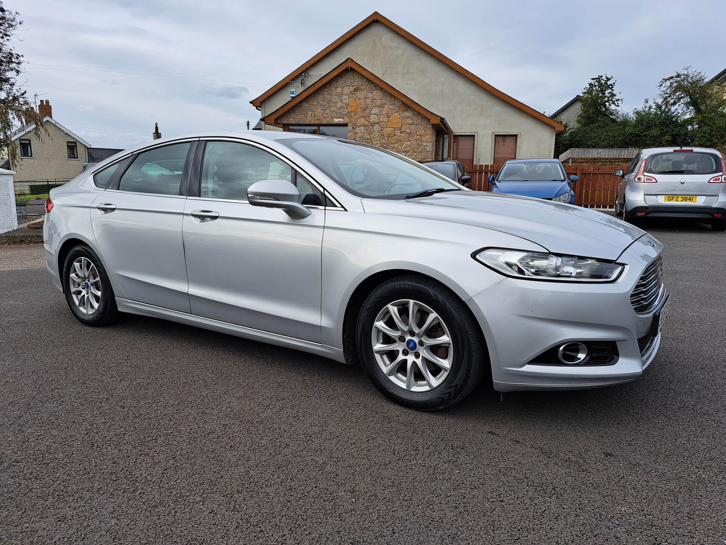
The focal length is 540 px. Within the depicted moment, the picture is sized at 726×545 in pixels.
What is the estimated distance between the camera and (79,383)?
339 cm

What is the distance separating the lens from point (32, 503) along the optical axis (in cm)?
219

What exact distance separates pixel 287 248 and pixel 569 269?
157 cm

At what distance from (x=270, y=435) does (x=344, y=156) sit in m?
1.91

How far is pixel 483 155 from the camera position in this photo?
22.5 m

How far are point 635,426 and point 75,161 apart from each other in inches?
2221

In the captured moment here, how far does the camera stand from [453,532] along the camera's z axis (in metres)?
2.01

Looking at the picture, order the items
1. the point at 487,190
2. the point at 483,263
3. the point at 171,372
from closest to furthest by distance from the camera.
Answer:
1. the point at 483,263
2. the point at 171,372
3. the point at 487,190

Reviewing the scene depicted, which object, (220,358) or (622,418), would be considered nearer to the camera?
(622,418)

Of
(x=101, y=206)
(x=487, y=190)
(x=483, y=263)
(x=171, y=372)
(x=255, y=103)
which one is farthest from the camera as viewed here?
(x=255, y=103)

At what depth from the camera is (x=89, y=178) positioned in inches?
181

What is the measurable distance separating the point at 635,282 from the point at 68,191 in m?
4.44

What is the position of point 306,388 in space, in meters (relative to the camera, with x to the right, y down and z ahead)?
(-0.35, 0.71, 3.32)

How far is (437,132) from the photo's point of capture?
2133 cm

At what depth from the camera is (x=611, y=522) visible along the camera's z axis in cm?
206

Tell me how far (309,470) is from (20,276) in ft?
20.1

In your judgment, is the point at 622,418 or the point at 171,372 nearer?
the point at 622,418

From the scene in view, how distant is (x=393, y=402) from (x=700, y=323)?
10.1 feet

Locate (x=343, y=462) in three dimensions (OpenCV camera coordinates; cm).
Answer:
(-9, 87, 249)

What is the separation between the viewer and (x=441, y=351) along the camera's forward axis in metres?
2.89

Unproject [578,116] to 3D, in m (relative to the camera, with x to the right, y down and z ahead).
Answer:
(16.79, -12.16, 42.38)

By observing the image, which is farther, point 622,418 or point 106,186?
point 106,186

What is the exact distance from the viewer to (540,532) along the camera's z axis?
2004 mm
